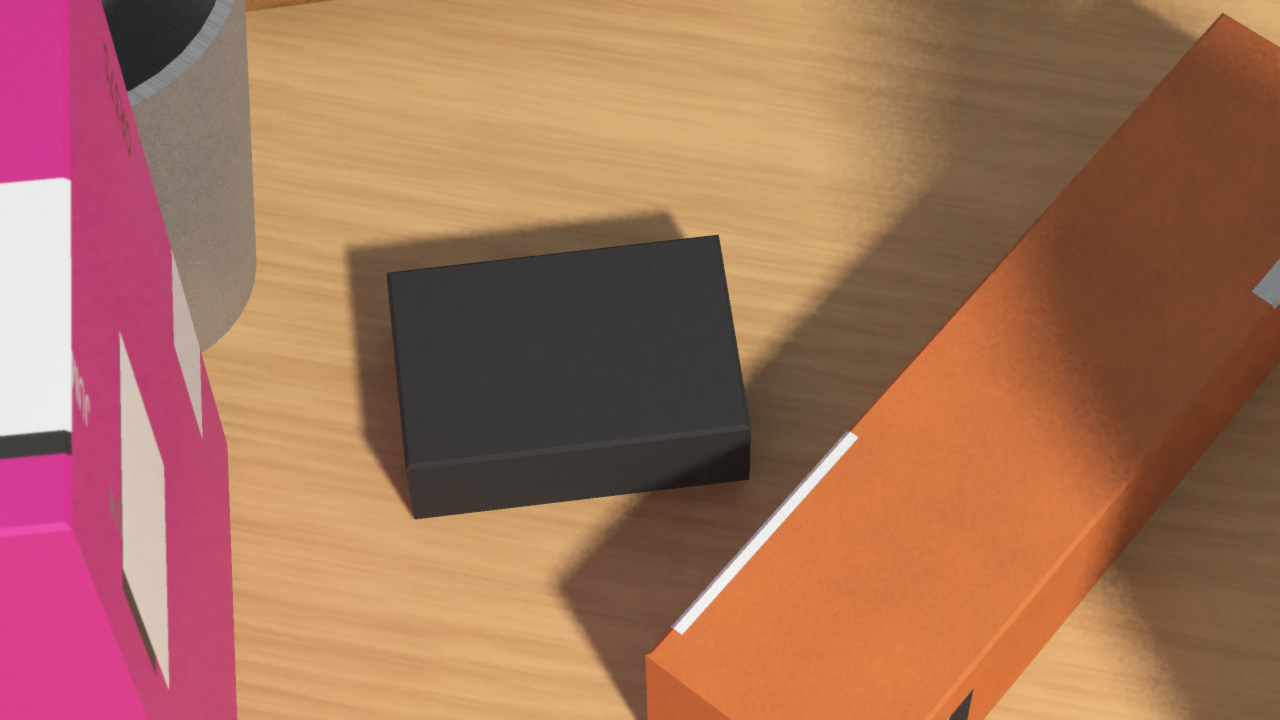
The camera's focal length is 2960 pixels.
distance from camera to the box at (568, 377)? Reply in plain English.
The box at (568, 377) appears at a camera distance of 54.8 centimetres.
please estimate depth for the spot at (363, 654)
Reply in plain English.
By my estimate, the spot at (363, 654) is 54.4 centimetres from the camera.
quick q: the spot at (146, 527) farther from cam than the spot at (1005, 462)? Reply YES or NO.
NO
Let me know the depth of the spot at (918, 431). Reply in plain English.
Measured from the camera, the spot at (918, 431) is 52.2 centimetres away.
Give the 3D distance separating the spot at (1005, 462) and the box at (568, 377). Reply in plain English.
The 3D distance between the spot at (1005, 462) and the box at (568, 377) comes to 8.4 centimetres.
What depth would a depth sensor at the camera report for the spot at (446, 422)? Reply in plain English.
In camera coordinates, the spot at (446, 422) has a depth of 54.3 centimetres.
